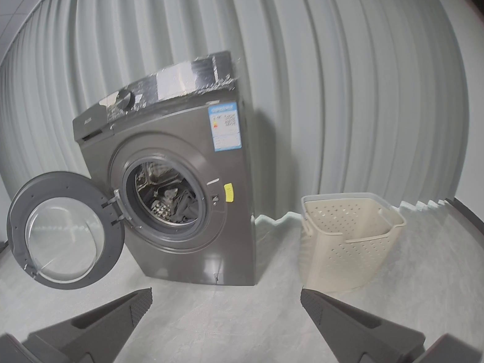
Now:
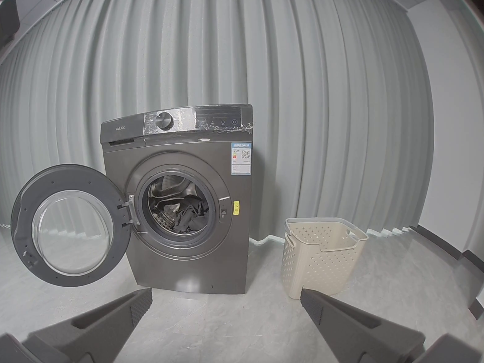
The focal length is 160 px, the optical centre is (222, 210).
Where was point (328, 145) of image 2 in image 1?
[352, 101]
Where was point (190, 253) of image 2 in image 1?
[188, 246]
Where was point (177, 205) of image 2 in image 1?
[175, 190]
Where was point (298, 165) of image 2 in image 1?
[316, 128]
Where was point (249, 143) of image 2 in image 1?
[233, 104]
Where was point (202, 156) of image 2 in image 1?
[176, 132]
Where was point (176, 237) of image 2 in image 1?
[173, 228]
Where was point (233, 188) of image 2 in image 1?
[221, 167]
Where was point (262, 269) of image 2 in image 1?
[277, 254]
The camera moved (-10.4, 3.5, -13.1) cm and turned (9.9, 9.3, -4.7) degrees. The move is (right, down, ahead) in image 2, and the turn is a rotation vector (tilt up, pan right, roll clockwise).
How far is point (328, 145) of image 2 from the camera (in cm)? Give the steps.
Same point in image 1: (352, 101)
Lens distortion: too large to triangulate
Depth ≈ 98.3 cm
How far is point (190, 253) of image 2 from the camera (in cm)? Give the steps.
Same point in image 1: (188, 246)
Lens distortion: small
Corrected for the turn = (188, 246) rotated by (-9.9, -9.3, 4.7) degrees = (152, 275)
Shift in x = 152 − 190 = -38 px
Pixels from centre = 152 − 222 = -70 px
Depth = (focal length × move right − pixels from centre × move ahead) ÷ shift = (160 × (-10.4) − (-70) × (-13.1)) ÷ (-38) = (-1664 − 917) ÷ (-38) = -2581 ÷ (-38) = 67.9 cm
